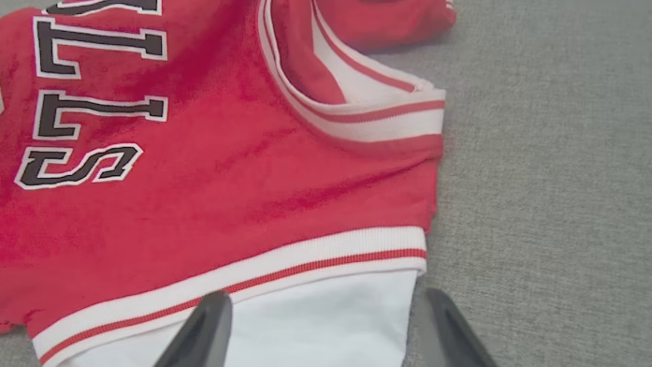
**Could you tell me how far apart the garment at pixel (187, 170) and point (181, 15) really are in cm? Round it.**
Best guess: 7 cm.

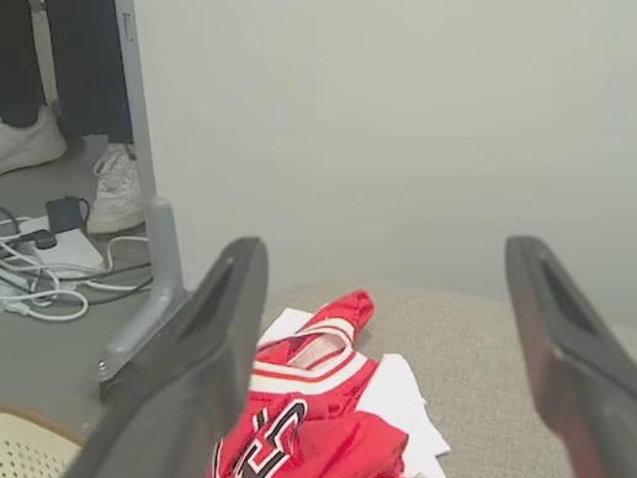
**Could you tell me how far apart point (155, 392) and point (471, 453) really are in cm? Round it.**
Best guess: 33 cm.

